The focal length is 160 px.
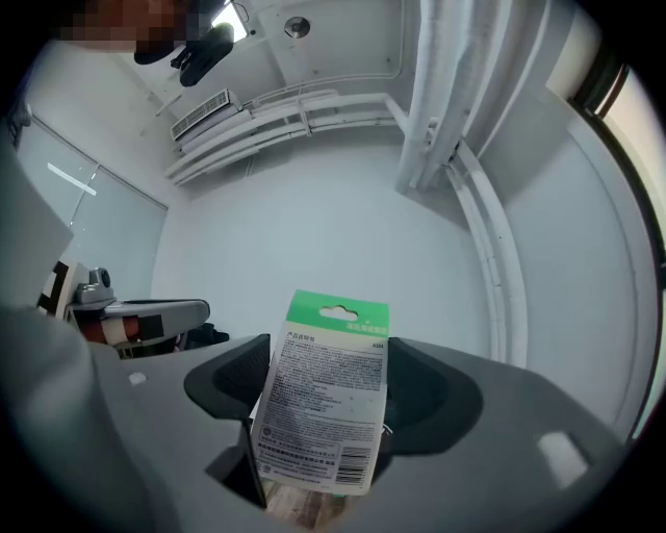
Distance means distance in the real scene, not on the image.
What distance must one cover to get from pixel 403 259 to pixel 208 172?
2.416 metres

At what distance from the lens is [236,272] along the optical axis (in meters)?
1.239

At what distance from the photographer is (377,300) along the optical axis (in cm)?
101.2

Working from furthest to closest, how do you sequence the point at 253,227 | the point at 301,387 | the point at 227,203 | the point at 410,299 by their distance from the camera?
the point at 227,203, the point at 253,227, the point at 410,299, the point at 301,387

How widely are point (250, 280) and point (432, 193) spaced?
5.552 ft

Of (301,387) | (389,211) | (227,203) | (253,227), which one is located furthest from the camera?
(227,203)

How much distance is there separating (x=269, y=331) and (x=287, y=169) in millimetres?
1536

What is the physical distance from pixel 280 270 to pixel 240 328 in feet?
1.907

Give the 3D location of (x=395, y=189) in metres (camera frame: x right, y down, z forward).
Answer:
(0.529, -0.623, 1.198)

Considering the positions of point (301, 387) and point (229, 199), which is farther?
point (229, 199)

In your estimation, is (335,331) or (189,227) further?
(189,227)

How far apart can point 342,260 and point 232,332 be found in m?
1.074

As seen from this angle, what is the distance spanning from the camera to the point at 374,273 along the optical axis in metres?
1.059

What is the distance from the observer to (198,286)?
128.2 centimetres

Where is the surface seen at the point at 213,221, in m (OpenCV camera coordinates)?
(-1.309, -0.473, 1.459)

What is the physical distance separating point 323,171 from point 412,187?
0.826 m

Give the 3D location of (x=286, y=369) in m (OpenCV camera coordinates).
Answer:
(-0.025, 0.056, 0.073)

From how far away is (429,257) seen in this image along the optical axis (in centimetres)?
102.1

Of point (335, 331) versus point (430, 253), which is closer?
point (335, 331)

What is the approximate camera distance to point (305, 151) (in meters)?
1.491

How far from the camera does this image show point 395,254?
42.00 inches

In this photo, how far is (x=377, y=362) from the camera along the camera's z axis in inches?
2.98

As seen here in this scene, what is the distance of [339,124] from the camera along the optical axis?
1158 mm
